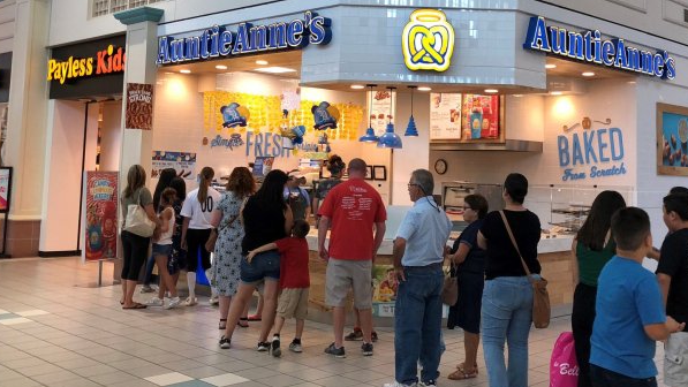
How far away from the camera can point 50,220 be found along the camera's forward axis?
544 inches

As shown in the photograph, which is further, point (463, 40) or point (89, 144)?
point (89, 144)

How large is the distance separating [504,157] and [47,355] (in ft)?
26.7

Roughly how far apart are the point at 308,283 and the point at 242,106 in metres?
5.71

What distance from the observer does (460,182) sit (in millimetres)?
12011

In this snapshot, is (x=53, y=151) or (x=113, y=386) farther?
(x=53, y=151)

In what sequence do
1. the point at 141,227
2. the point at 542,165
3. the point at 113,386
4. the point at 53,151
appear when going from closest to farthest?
1. the point at 113,386
2. the point at 141,227
3. the point at 542,165
4. the point at 53,151

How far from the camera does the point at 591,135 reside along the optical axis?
1087 cm

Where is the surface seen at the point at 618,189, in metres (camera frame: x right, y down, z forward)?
(4.22, -0.06, 10.42)

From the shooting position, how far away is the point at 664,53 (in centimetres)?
1062

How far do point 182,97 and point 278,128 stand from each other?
1702mm

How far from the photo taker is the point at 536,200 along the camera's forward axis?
37.8 feet

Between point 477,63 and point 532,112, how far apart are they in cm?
306

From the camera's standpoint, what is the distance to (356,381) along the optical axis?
19.1ft

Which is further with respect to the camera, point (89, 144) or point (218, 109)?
point (89, 144)

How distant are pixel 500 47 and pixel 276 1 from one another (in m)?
3.22

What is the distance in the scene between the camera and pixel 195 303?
30.3 feet

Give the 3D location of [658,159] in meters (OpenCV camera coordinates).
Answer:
(5.02, -0.54, 10.75)

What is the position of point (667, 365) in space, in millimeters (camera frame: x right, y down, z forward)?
(1994, 1061, 4175)

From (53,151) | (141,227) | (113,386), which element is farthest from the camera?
(53,151)

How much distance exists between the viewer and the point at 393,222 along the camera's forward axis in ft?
27.6

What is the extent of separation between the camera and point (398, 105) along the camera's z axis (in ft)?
34.5

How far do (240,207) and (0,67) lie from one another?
994 centimetres
